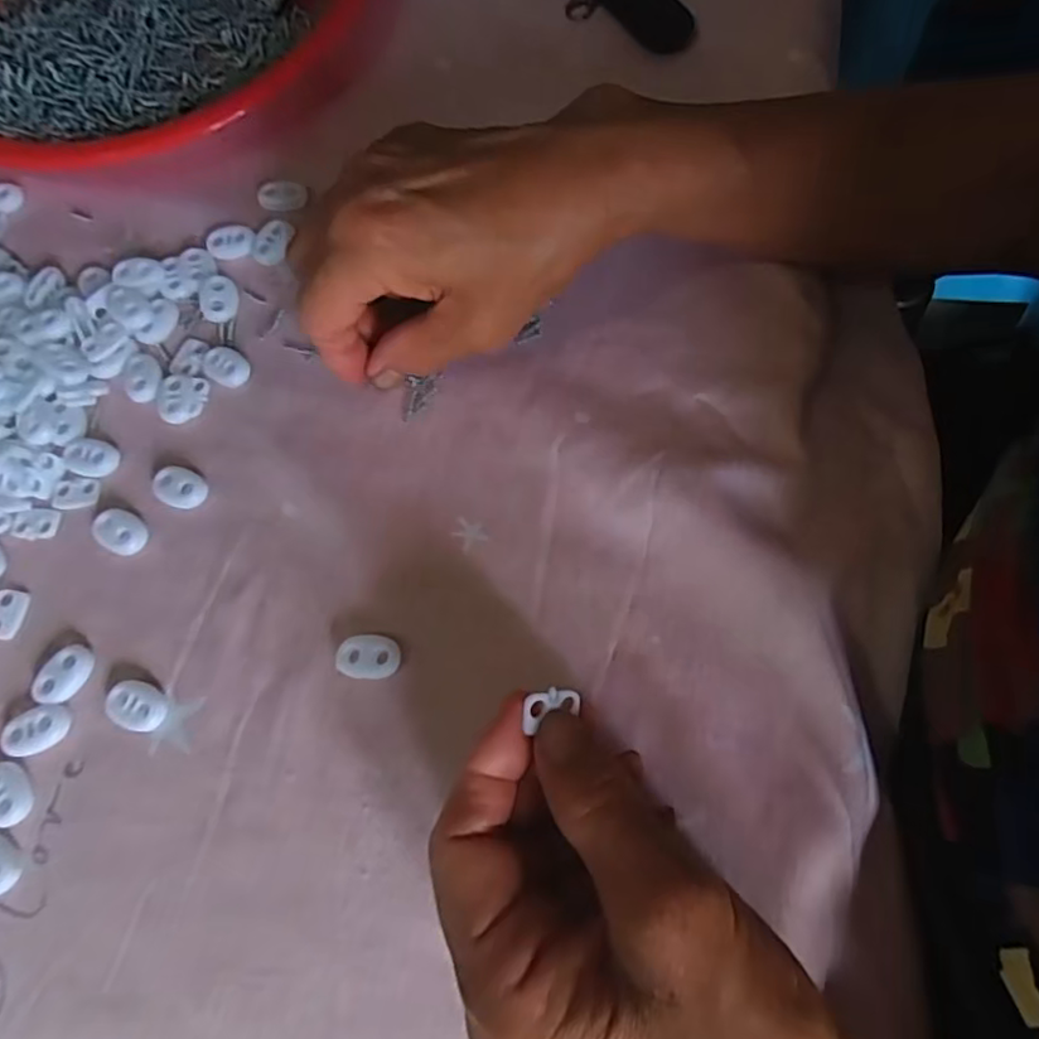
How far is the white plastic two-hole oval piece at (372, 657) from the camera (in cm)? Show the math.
Edge pixels: (334, 657), (402, 657)
Physical span: about 2.5 cm
Span in the image = 402 - 334 = 68 px
Focal length: about 730 px
Depth = focal length * physical span / span in the image = 730 * 2.5 / 68 = 26.8 cm
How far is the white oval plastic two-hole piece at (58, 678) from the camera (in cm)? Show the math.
Edge pixels: (88, 647), (35, 703)
Physical span: about 2.8 cm
Span in the image = sqrt((88 - 35)^2 + (703 - 647)^2) = 77 px
Depth = focal length * physical span / span in the image = 730 * 2.8 / 77 = 26.5 cm
